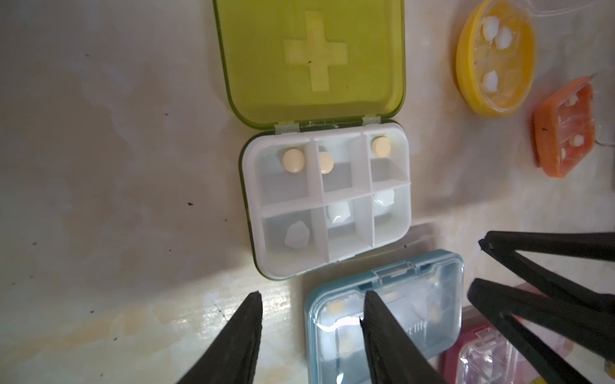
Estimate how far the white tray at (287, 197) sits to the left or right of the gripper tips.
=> left by 1.1 centimetres
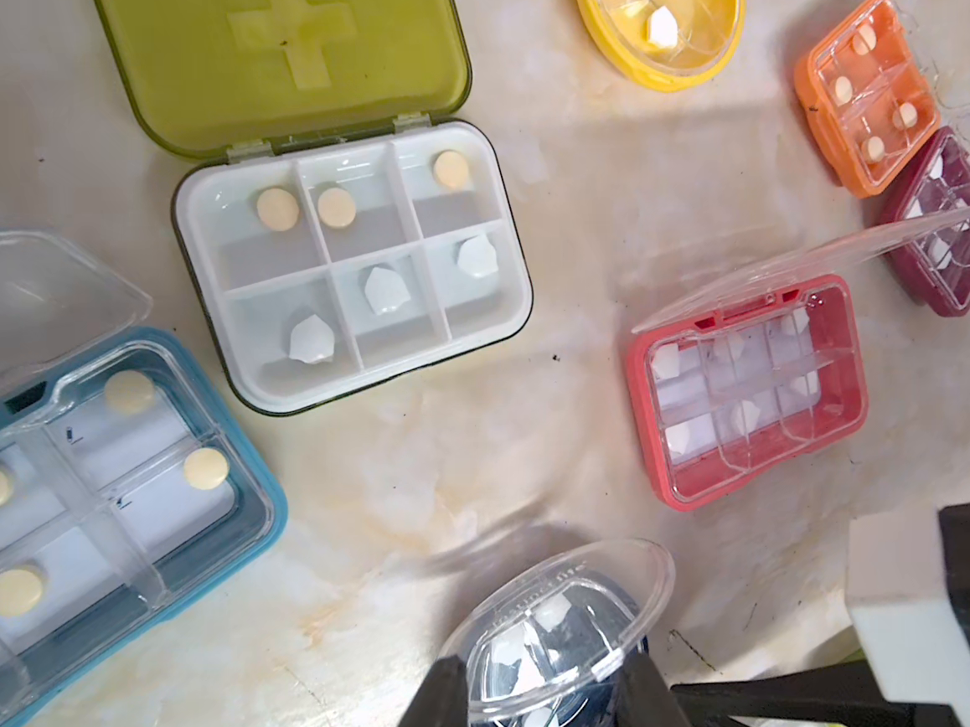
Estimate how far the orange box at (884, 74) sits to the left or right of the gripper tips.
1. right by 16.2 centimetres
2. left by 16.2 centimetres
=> 1
